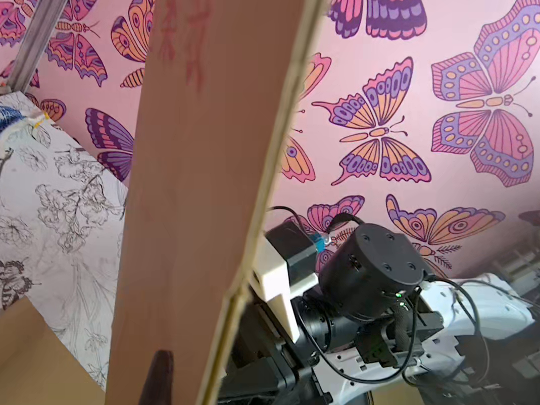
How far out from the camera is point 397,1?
63.3 cm

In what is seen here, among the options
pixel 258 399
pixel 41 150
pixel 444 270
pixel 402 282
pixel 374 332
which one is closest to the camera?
pixel 258 399

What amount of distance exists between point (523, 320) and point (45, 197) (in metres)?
0.72

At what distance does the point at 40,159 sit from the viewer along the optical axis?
0.58 m

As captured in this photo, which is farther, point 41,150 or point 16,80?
point 16,80

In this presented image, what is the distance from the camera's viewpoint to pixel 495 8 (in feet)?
2.10

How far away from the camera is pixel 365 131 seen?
2.380ft

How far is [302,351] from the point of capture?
0.30 m

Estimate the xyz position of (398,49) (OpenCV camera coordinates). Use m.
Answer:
(0.214, -0.254, 0.664)

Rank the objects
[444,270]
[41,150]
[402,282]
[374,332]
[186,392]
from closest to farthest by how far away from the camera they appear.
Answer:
[186,392]
[402,282]
[374,332]
[41,150]
[444,270]

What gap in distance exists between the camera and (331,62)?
67.3 centimetres

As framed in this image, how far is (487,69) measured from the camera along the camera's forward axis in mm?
677

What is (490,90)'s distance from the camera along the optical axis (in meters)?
0.69

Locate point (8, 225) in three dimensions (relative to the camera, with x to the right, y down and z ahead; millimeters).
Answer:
(-406, 37, 454)

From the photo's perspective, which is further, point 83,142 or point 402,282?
point 83,142

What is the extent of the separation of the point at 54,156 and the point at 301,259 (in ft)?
1.98

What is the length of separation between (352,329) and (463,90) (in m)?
0.51

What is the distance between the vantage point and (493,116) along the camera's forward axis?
0.71 metres

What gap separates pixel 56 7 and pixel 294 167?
0.60m

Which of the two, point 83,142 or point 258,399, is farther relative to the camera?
point 83,142

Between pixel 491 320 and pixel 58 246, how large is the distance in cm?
61.1

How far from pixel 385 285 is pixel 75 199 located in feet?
1.79

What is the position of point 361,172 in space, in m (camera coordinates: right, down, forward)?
(0.173, -0.060, 0.762)
